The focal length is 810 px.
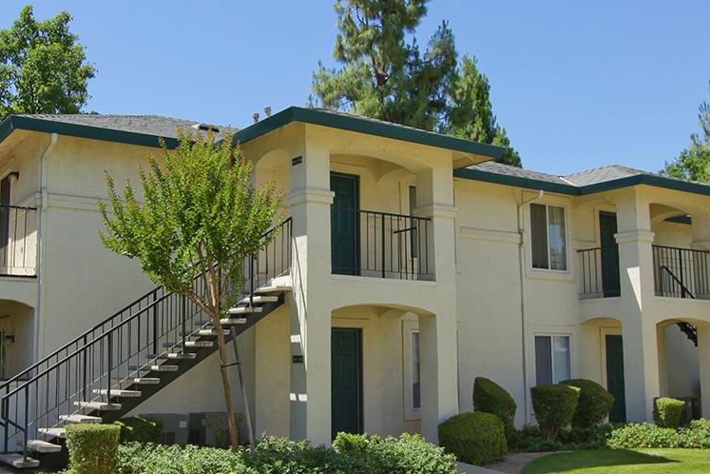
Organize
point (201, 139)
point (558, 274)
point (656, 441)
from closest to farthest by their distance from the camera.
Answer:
point (201, 139) < point (656, 441) < point (558, 274)

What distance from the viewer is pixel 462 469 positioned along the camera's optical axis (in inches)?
511

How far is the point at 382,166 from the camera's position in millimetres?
16444

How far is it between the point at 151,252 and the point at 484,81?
25224 millimetres

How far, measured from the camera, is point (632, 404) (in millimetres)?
18051

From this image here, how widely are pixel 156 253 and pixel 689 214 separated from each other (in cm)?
1439

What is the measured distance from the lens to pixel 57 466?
11443 millimetres

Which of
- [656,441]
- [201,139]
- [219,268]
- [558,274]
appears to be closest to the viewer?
[219,268]

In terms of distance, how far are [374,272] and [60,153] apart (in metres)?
6.35

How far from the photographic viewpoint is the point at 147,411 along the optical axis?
13975 mm

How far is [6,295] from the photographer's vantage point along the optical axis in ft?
43.4

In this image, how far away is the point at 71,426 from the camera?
9.90 m

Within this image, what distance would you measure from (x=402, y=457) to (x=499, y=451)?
2.97 meters

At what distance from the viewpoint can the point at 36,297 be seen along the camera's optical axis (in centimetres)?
1349

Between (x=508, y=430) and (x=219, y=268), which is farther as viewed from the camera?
(x=508, y=430)

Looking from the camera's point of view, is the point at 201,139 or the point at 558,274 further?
the point at 558,274

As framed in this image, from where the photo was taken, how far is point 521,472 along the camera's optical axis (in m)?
13.1

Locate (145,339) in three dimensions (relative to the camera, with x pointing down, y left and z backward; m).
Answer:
(1.84, 3.77, -14.29)

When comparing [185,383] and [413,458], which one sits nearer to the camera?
[413,458]

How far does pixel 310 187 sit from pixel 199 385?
4.33m

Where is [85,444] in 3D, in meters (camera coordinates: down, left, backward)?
(2.54, 3.30, -9.56)

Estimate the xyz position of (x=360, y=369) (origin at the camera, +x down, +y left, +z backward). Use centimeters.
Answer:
(258, -10, -1578)

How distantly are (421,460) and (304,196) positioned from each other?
177 inches
